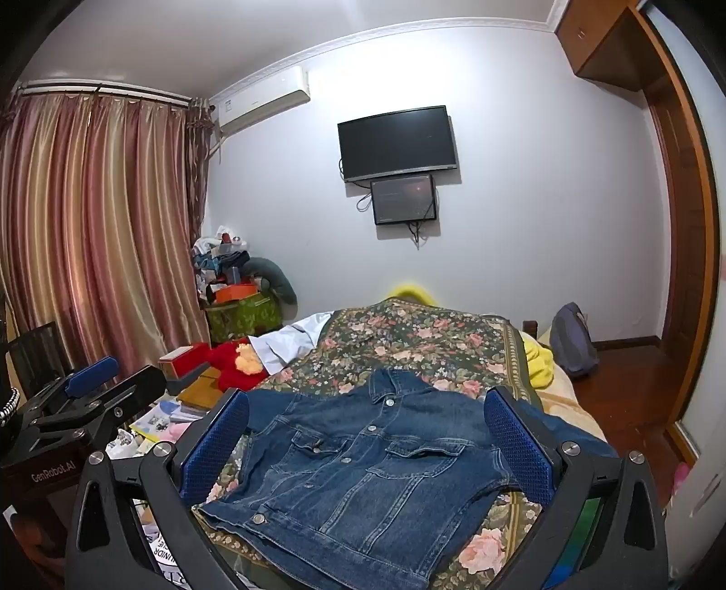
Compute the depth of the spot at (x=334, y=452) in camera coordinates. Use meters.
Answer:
0.50m.
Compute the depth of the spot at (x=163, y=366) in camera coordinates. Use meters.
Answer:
1.12m.
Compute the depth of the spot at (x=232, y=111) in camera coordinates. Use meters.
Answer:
1.74m.
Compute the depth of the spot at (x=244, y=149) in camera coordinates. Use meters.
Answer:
1.95m.
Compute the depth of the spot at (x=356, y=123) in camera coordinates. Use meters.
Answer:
1.61m.
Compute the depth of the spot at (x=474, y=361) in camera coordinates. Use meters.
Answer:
0.70m.
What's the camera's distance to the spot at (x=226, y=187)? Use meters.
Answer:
2.09m.
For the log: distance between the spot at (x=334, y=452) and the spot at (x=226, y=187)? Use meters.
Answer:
2.40m.
